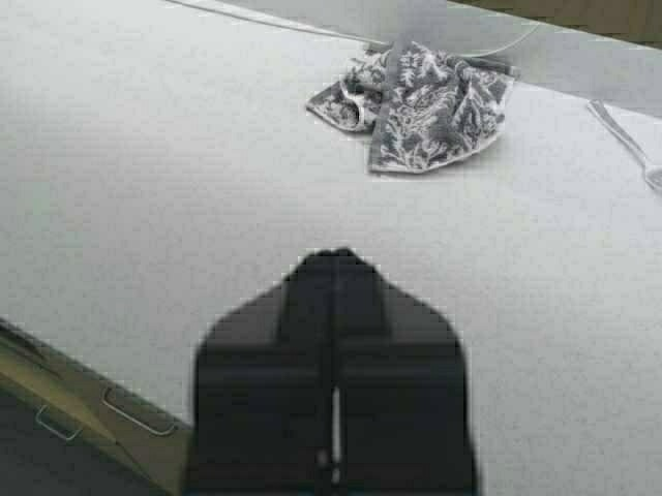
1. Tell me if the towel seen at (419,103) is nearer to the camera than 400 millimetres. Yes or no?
No.
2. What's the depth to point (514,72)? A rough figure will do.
816 millimetres.
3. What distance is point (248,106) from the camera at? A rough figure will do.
832 millimetres.
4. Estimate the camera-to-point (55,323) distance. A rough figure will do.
653 millimetres.
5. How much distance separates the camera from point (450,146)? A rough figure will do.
741 millimetres.
